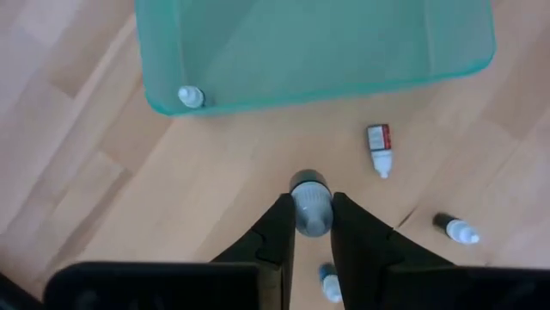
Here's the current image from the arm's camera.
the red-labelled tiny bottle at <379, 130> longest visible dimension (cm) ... 4.9
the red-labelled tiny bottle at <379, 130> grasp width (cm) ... 1.9
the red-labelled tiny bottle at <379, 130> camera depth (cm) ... 24.8
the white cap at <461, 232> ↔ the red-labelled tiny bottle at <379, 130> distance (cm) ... 10.8
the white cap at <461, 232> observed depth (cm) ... 23.0
